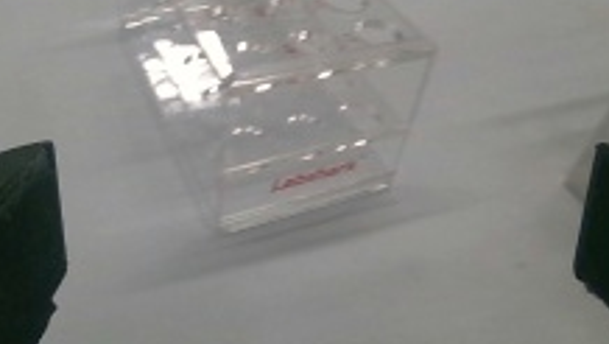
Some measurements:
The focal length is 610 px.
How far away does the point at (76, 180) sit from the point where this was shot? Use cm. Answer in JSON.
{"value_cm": 24.3}
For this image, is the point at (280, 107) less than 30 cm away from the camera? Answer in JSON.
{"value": true}
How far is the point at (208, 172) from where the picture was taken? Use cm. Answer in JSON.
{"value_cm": 23.8}
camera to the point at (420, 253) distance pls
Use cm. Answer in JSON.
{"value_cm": 24.2}
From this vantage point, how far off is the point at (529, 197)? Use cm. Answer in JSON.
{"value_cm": 27.3}
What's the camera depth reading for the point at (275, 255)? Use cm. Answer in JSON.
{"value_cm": 23.1}
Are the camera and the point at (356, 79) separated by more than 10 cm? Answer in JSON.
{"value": true}
